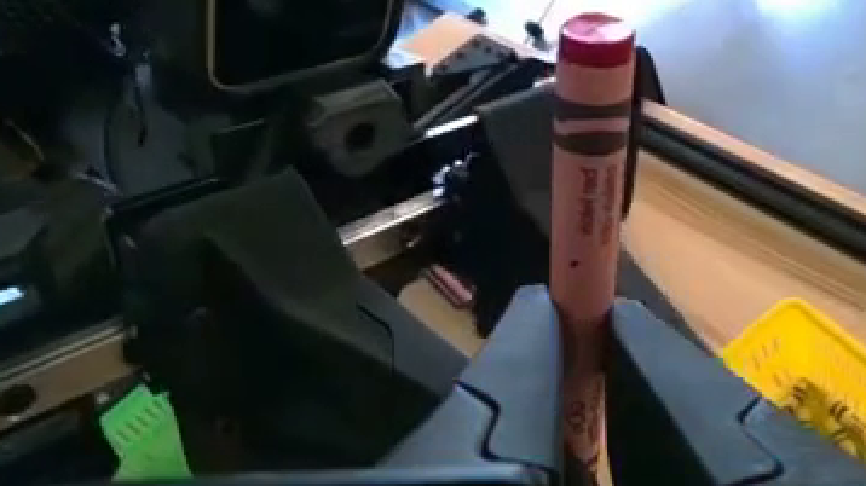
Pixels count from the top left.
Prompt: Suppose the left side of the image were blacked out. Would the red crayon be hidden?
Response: No

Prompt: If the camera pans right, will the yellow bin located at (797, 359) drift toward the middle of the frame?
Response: Yes

